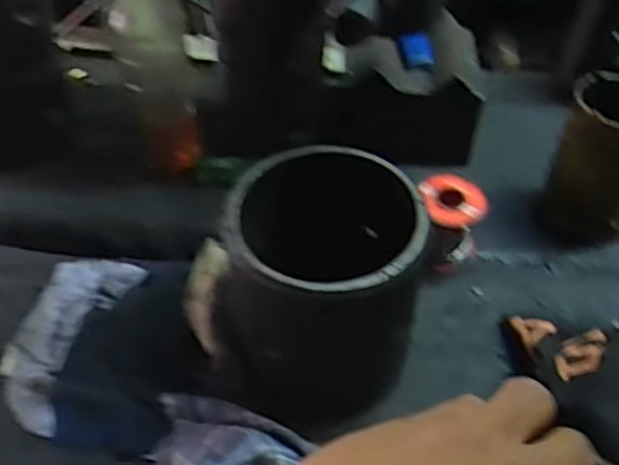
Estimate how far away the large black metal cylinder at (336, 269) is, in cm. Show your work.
Edges: (322, 145), (322, 423)
Physical size ≈ 16.8 cm
Apparent size = 423 − 145 = 278 px
Focal length ≈ 680 px
Distance from the camera = focal length × physical size / apparent size = 680 × 16.8 / 278 = 41.1 cm
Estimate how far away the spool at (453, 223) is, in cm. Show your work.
Edges: (445, 173), (445, 273)
Physical size ≈ 7.6 cm
Apparent size = 273 − 173 = 100 px
Distance from the camera = focal length × physical size / apparent size = 680 × 7.6 / 100 = 51.7 cm
